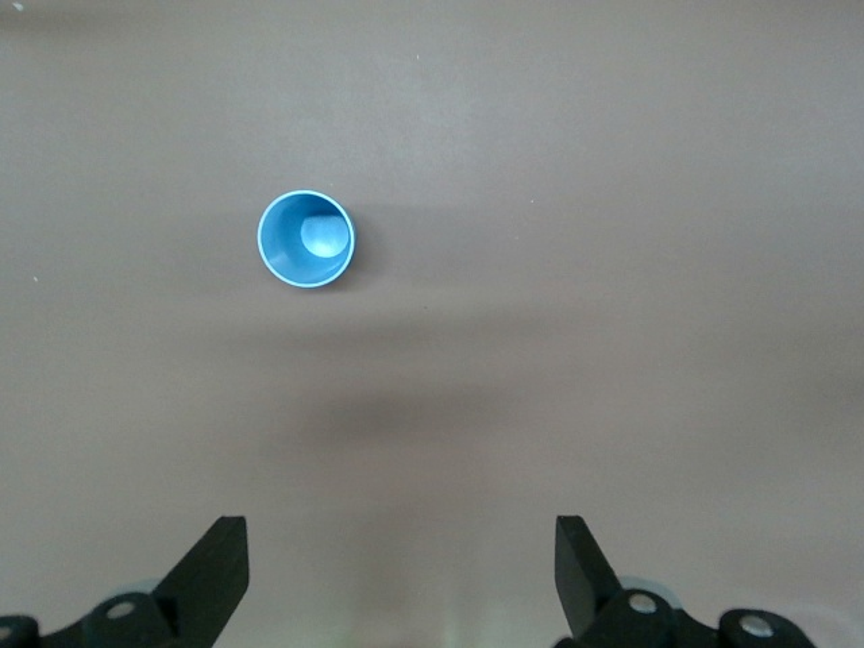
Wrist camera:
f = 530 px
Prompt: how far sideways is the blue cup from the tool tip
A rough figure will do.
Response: 0.12 metres left

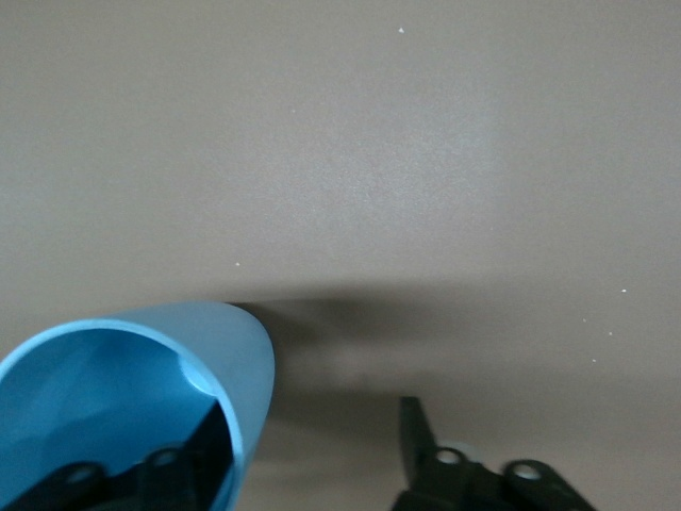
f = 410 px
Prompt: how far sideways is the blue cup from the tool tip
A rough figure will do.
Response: 0.09 metres left

